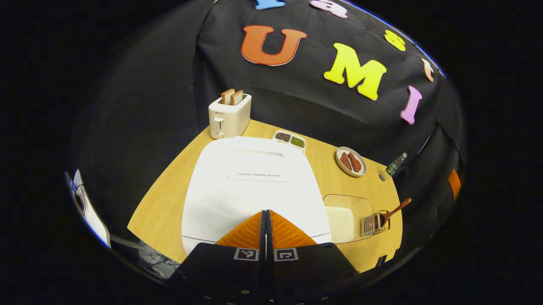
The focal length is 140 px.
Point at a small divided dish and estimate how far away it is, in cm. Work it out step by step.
Location: (283, 137)
Endpoints: (275, 133), (306, 146)
Apparent size = sqrt((306 - 275)^2 + (146 - 133)^2) = 34 px
Actual size: about 14.5 cm
Depth = focal length * actual size / apparent size = 140 * 14.5 / 34 = 59.7 cm
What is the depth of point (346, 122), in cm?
66.4
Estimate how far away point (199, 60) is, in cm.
48.9
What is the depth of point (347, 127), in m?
0.686
